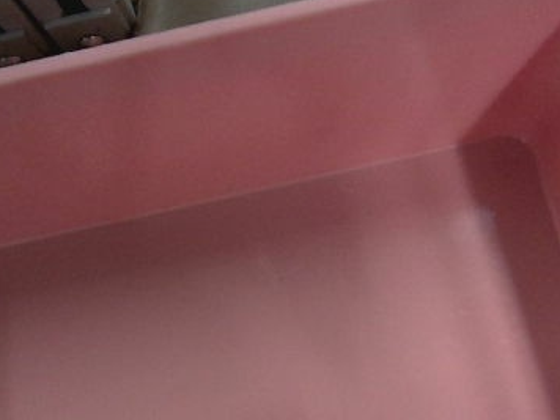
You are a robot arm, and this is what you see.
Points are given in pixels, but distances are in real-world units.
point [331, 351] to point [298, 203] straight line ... 5.6 cm
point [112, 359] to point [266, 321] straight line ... 5.6 cm
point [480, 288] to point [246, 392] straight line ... 9.0 cm
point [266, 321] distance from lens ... 25.9 cm
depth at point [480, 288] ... 25.3 cm
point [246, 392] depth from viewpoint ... 25.3 cm
